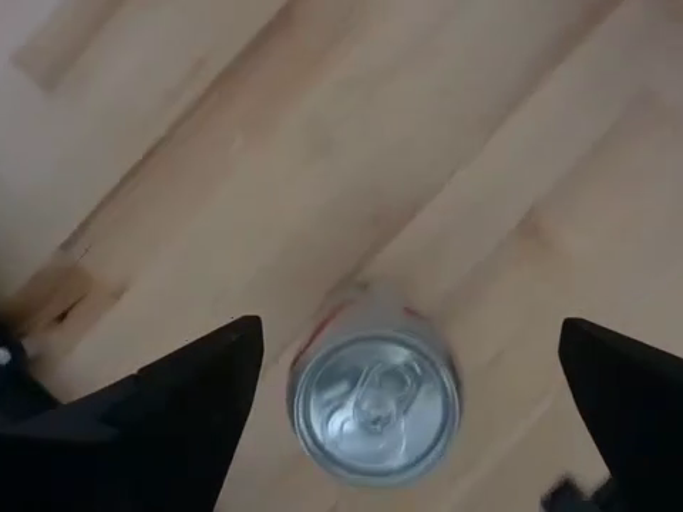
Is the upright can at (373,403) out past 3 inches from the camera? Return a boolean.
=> True
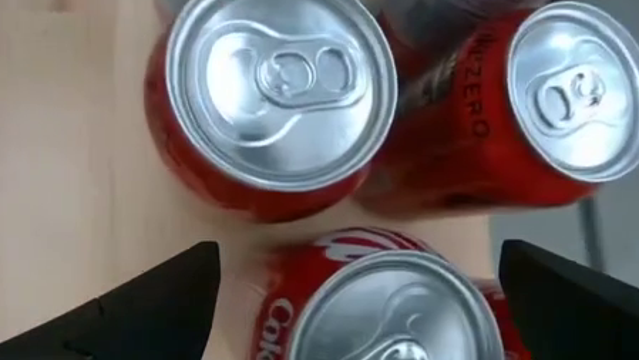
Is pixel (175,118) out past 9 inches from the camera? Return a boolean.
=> False
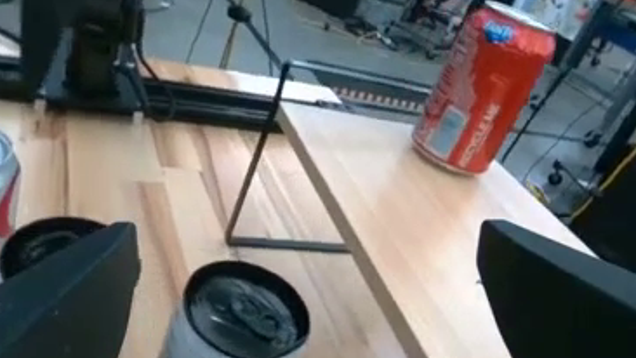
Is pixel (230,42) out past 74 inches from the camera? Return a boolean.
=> False
